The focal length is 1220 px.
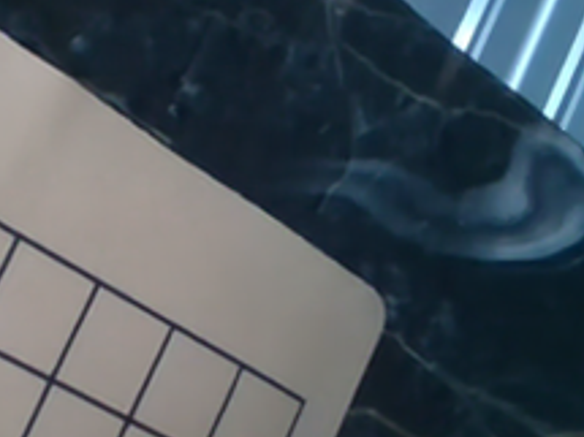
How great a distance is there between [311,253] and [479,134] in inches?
2.47

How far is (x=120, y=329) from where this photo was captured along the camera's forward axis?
0.27 m

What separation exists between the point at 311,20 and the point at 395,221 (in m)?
0.06

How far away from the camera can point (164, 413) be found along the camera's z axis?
278 mm

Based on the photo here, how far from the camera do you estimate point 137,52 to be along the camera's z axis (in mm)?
265

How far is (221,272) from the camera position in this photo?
28.5 centimetres

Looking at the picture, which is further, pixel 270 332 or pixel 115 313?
pixel 270 332

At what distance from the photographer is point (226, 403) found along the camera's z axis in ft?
0.95

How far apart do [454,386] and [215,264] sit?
89 millimetres

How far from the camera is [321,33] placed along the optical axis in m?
0.30

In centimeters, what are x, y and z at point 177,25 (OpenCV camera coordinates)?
(-2.5, -4.2, 27.1)

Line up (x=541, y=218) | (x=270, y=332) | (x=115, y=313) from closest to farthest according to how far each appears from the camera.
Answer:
(x=115, y=313) < (x=270, y=332) < (x=541, y=218)

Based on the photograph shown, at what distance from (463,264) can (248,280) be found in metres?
0.07

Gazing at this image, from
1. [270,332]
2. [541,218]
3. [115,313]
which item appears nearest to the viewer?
[115,313]

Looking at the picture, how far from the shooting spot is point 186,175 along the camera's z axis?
0.906 feet

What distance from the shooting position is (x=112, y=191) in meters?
0.26

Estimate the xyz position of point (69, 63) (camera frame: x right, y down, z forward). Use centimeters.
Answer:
(-4.6, -3.3, 25.5)

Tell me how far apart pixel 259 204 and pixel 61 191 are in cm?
5.4

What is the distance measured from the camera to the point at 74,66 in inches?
10.06

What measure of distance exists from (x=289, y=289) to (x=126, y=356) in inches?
1.89

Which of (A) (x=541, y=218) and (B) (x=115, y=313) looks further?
(A) (x=541, y=218)

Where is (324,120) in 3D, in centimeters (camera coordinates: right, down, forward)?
(0.8, -2.3, 30.1)

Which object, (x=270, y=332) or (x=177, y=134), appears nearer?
(x=177, y=134)
